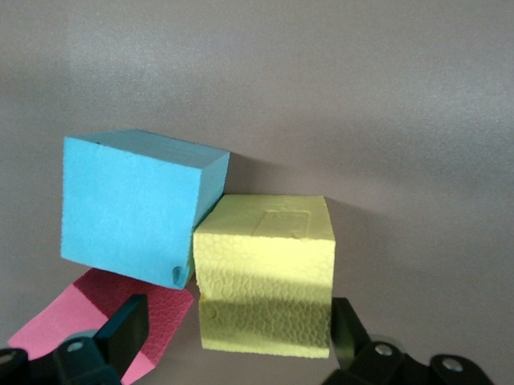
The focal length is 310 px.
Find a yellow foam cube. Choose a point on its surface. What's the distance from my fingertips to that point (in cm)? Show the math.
Where the fingertips would meet: pixel (240, 313), depth ~ 16.4 cm
Yellow foam cube: pixel (265, 248), depth ~ 12.7 cm
Forward = object depth - fingertip depth = 12.7 - 16.4 = -3.7 cm
Right of the fingertips ~ 1.3 cm
Down from the fingertips ~ -4.1 cm
Distance = sqrt(forward**2 + right**2 + down**2) = sqrt((-3.7)**2 + 1.3**2 + (-4.1)**2) = 5.7 cm
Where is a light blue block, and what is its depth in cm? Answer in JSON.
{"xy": [140, 188], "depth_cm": 13.2}
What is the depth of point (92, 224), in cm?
13.9
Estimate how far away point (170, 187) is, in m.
0.131
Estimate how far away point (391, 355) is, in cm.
10.1
